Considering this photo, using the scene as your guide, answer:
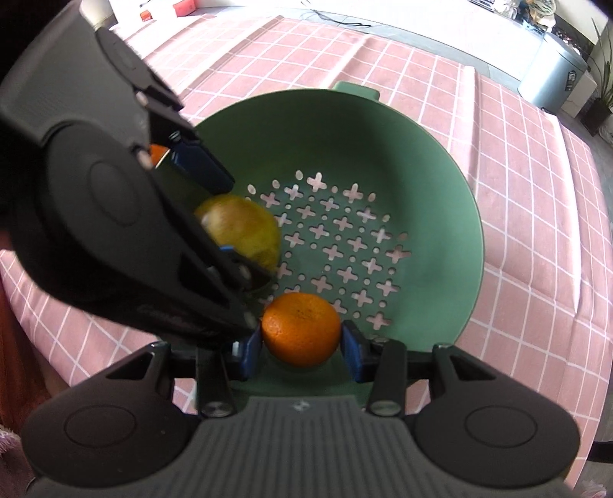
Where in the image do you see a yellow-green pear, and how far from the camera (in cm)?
[245,226], 15.9 cm

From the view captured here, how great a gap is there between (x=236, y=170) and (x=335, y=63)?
0.235m

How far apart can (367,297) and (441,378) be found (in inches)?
5.14

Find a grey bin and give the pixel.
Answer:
(555, 77)

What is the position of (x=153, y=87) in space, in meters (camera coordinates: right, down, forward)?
(-0.075, -0.086, 0.111)

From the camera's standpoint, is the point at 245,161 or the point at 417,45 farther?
the point at 417,45

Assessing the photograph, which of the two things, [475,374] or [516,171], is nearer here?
[475,374]

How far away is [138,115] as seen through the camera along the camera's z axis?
0.089 meters

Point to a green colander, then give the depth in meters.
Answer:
[440,184], 0.161 meters

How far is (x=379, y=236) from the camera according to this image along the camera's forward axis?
0.211 m

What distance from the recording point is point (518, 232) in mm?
220

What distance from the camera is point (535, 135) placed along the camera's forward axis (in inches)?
10.67

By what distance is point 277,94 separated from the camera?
0.175m

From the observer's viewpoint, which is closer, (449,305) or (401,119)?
(449,305)

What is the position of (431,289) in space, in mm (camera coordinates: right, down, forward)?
(78, 18, 160)

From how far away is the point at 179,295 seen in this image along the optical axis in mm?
68

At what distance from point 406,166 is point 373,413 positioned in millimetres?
170

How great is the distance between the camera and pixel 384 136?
0.181 meters

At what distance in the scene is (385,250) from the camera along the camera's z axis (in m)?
0.208

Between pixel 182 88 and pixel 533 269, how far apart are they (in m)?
0.446
